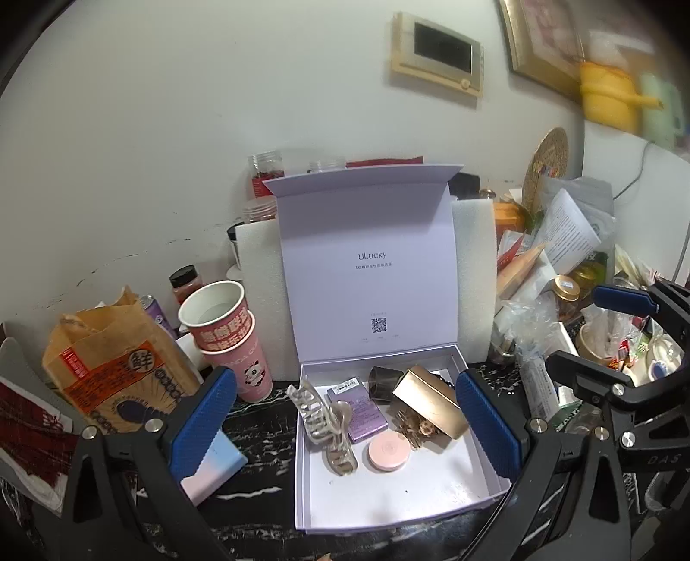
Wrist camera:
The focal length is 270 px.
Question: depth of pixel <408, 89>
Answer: Maybe 0.416 m.

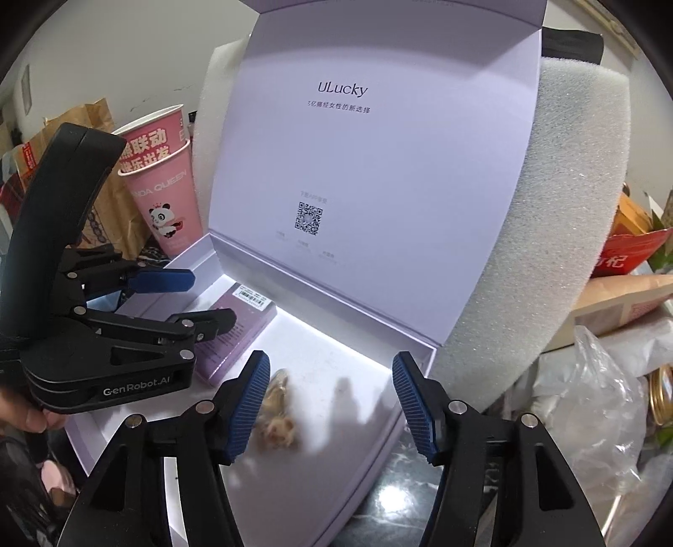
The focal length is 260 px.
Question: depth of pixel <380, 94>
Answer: Maybe 0.119 m.

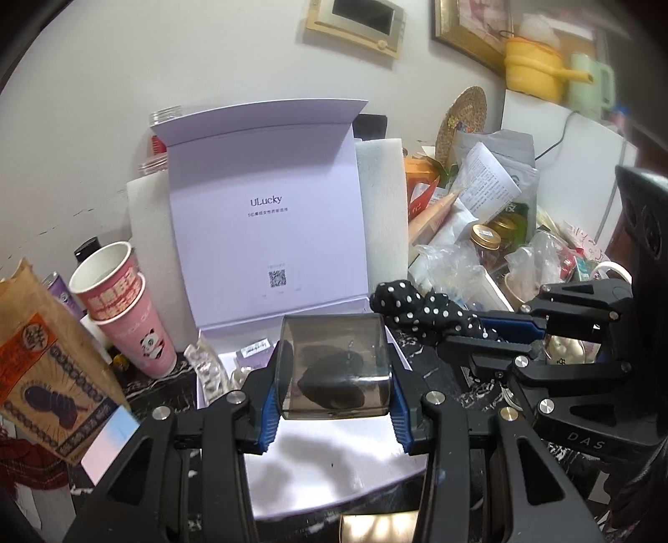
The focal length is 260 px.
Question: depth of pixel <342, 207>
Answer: Maybe 0.298 m.

